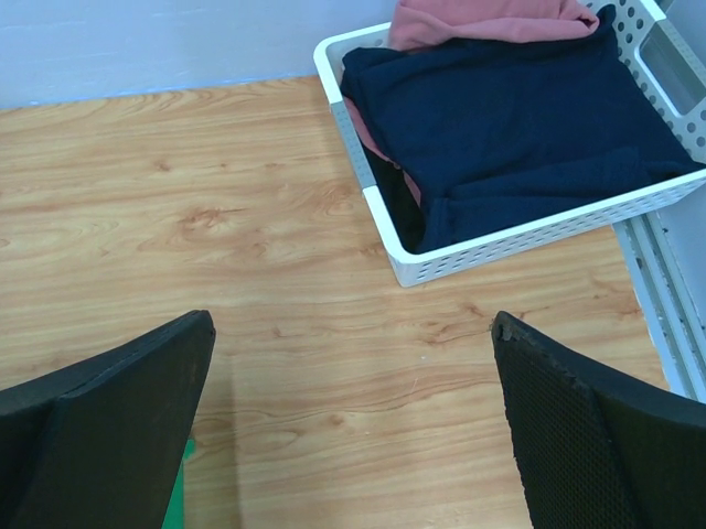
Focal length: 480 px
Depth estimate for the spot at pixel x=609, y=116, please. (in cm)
Roughly 39.1 cm.
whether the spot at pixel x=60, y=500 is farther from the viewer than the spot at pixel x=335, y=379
No.
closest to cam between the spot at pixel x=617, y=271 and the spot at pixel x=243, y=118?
The spot at pixel x=617, y=271.
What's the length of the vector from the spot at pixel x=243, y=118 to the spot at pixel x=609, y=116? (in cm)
Roughly 33.1 cm.
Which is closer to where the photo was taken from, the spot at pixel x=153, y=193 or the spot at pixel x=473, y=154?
The spot at pixel x=473, y=154.
